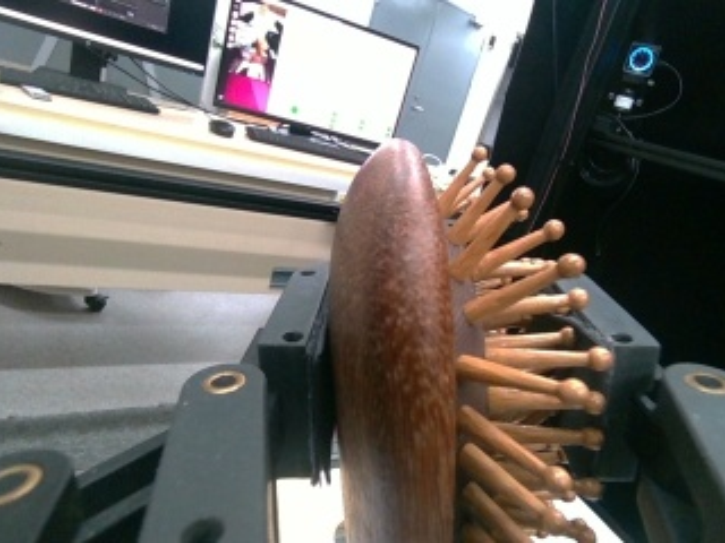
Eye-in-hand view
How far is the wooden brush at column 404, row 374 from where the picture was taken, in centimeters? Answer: About 6.8 cm.
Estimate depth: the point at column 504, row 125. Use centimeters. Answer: Roughly 126.7 cm from the viewpoint.
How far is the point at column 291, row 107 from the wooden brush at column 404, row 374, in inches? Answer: Looks like 65.0 in.
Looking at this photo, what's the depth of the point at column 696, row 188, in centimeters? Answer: About 112.1 cm from the camera.
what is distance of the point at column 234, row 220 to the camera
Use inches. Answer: 53.0 in, roughly.
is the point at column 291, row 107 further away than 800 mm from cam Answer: yes
